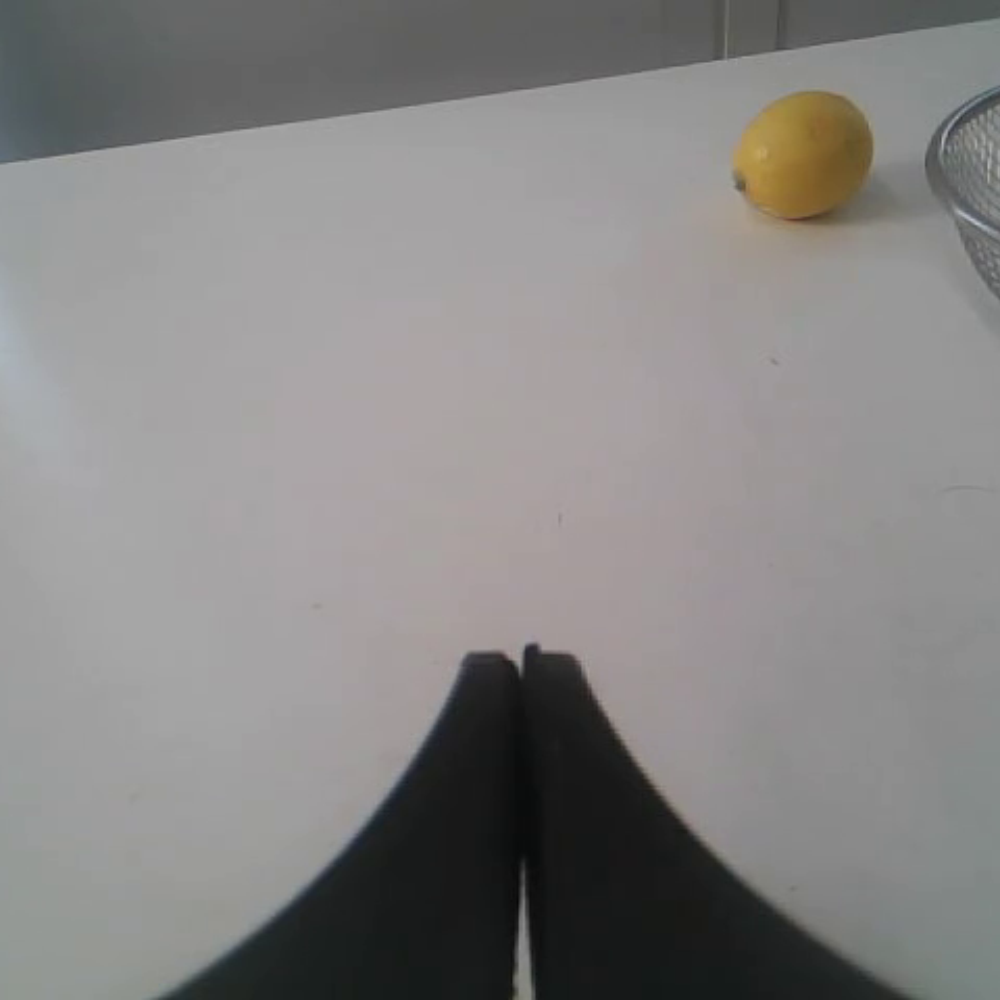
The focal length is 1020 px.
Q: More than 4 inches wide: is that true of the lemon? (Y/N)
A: N
